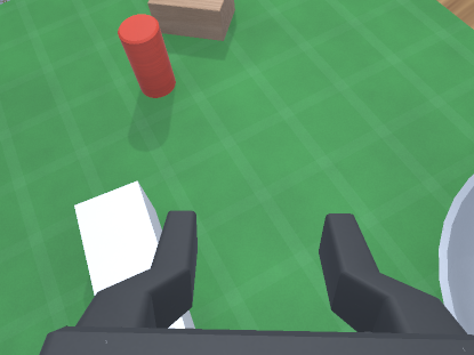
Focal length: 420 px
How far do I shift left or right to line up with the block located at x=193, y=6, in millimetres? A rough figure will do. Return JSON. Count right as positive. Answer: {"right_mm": -33}
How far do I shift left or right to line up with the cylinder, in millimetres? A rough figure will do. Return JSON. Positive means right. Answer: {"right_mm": -53}
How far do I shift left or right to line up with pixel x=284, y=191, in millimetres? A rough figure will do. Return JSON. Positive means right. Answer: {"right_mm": 18}
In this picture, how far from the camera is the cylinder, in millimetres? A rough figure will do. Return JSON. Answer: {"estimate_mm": 218}
